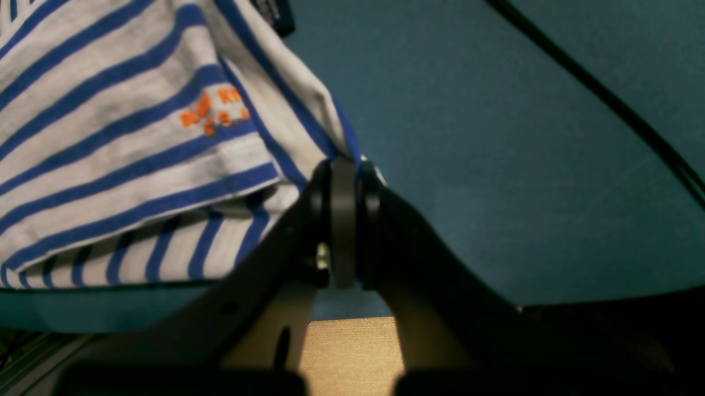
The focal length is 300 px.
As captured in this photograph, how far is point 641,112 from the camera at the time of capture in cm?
10.5

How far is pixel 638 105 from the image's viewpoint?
0.105 meters

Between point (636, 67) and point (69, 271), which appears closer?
point (636, 67)

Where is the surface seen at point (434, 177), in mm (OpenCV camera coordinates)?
(32, -8, 119)

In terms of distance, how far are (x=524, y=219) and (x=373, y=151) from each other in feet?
0.216

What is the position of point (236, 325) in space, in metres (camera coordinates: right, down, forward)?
(-0.021, 0.023, 0.054)

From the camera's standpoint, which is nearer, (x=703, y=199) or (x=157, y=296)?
(x=703, y=199)

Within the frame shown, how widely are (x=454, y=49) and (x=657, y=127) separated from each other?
3.07 inches

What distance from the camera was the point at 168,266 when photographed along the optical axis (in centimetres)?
13.3

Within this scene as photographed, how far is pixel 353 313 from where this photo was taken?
0.455 ft

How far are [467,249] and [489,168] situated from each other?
0.113ft

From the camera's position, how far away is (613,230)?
0.383 feet

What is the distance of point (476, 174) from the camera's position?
117mm

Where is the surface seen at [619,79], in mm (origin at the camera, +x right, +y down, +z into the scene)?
(92, -41, 104)

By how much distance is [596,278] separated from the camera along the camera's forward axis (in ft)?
0.402

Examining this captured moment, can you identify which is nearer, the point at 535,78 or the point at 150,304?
the point at 535,78

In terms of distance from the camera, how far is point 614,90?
105 millimetres

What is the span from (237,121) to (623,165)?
0.145 meters

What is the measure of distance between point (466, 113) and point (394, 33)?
1.52 inches

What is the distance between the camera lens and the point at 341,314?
0.140 meters

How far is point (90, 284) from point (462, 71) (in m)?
0.195
